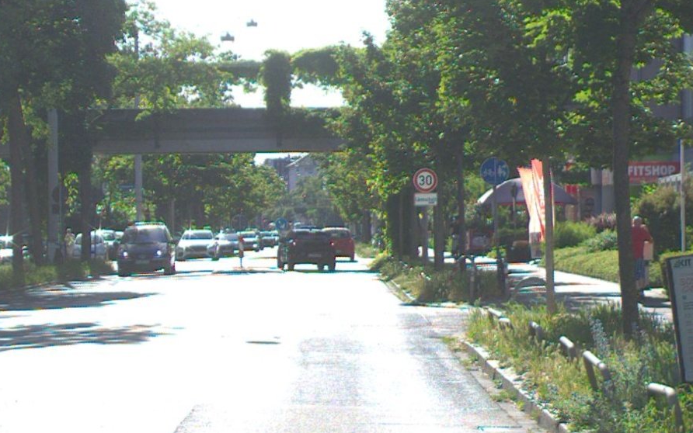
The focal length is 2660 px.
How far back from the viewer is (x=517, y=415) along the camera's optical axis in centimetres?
2318

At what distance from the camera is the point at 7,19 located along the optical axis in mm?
67531

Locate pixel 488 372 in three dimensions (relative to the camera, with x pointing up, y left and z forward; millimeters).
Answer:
(-1740, -1588, 29816)

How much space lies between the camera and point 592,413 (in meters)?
20.0

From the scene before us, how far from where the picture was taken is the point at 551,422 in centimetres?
2236

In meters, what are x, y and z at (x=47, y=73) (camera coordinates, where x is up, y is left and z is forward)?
(3.91, 8.21, 73.00)

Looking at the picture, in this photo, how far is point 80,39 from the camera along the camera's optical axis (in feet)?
236

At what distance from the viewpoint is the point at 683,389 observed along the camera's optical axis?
2049cm

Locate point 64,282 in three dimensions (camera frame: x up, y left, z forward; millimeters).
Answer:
(-1904, 8140, 76991)

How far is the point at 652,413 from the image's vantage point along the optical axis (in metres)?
17.8

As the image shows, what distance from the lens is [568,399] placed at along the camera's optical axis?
23.0 meters

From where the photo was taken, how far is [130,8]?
237 ft
